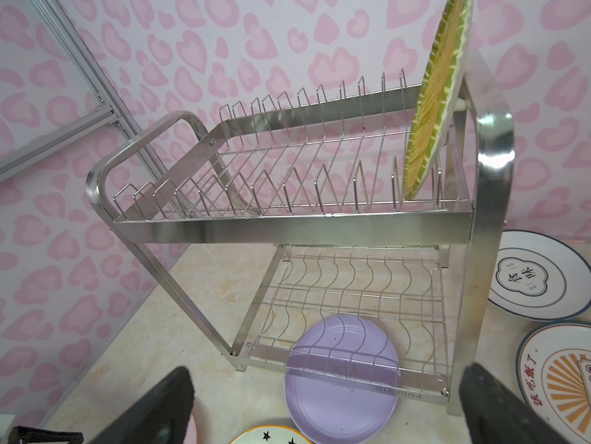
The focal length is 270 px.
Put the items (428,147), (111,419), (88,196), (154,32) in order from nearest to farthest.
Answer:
(428,147)
(88,196)
(111,419)
(154,32)

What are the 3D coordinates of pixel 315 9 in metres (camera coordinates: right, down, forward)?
(0.038, -0.344, 0.475)

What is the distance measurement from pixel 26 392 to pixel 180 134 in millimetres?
641

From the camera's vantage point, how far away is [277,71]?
568mm

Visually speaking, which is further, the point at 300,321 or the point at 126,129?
the point at 126,129

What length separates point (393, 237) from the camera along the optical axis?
20.1cm

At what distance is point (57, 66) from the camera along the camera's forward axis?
2.264 feet

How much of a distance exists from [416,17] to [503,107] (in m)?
0.358

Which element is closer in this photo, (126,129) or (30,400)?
(30,400)

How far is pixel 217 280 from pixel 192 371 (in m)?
0.223

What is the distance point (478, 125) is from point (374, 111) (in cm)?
23.6

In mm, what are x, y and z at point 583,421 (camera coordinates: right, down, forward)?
(381, 246, 313)

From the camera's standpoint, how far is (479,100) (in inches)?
6.86

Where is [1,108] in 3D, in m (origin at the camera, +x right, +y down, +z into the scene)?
(-0.582, -0.212, 0.615)

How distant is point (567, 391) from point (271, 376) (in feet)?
1.516

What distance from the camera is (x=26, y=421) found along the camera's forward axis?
2.127 feet

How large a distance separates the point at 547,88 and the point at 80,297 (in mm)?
1060

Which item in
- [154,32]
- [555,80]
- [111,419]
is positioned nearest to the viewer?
[555,80]

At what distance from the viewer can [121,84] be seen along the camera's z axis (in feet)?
2.461

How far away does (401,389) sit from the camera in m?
0.385

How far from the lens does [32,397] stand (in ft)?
2.152

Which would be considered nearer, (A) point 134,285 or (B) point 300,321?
(B) point 300,321

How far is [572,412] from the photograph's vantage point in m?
0.323
